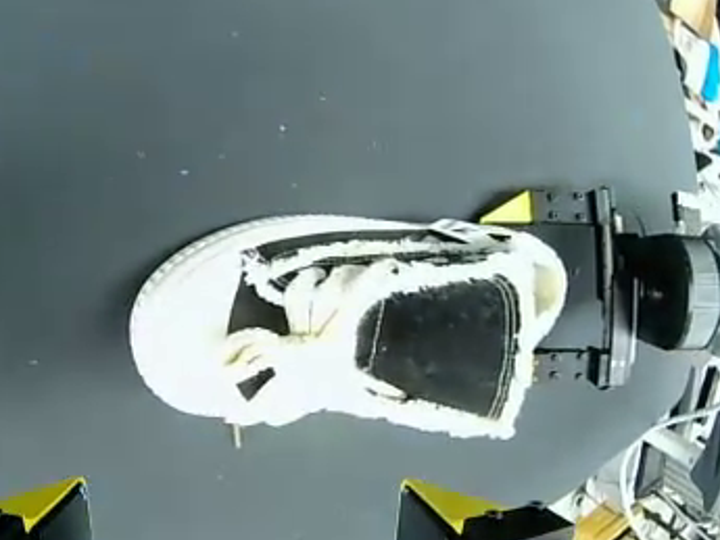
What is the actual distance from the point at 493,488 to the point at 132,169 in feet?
1.219

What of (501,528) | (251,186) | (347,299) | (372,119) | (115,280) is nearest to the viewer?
(501,528)

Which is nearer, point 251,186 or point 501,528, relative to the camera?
point 501,528

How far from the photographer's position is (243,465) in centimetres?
25.0

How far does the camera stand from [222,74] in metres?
0.221

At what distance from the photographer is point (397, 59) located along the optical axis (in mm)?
264

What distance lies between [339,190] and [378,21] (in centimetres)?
12.0

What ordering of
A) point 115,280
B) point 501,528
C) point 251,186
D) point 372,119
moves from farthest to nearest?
point 372,119, point 251,186, point 115,280, point 501,528

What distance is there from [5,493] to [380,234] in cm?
28.5

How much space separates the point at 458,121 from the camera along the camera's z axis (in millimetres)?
285

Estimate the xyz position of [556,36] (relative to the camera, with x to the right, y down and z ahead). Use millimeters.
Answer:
(186, -207, 325)

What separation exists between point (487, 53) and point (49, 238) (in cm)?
31.5

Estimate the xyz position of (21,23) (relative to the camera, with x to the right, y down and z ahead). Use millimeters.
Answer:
(-177, -154, 169)

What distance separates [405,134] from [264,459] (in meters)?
0.224

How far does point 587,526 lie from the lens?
1.677 metres

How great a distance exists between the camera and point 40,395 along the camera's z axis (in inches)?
7.67

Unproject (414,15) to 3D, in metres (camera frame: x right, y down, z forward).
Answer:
(0.047, -0.173, 0.266)

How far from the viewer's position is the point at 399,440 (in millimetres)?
295

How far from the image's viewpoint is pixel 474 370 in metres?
0.178

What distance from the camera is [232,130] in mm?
227

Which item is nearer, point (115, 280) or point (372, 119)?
point (115, 280)

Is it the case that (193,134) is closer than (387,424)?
Yes

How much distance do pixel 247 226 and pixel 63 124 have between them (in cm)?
11.7
